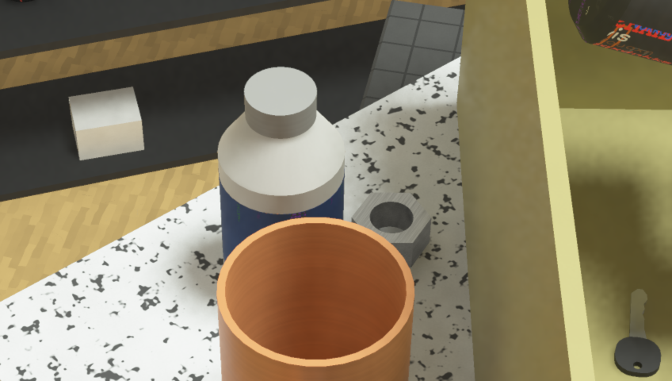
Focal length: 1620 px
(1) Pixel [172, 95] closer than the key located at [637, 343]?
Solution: No
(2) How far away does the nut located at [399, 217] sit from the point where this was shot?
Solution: 30 in
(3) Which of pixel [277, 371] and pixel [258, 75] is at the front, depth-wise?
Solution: Pixel [277, 371]
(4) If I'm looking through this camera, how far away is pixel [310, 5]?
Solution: 86 in
